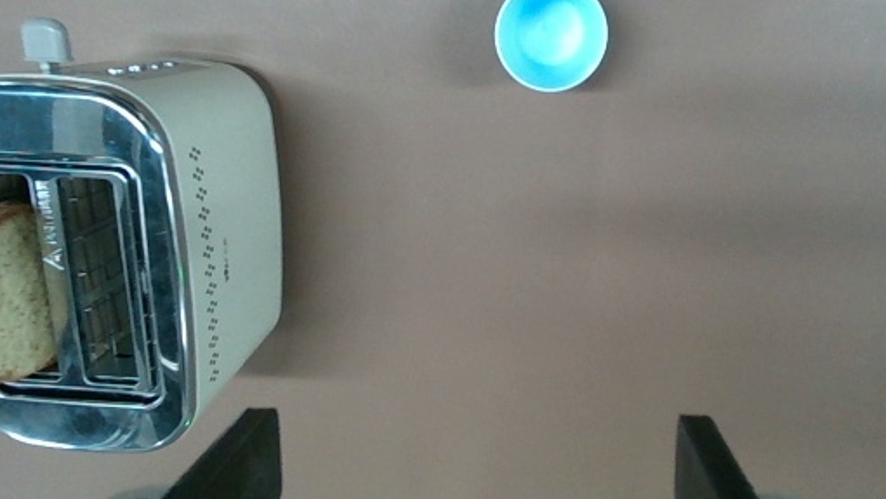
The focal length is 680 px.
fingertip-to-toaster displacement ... 21.2 cm left, 6.2 cm up, 23.5 cm forward
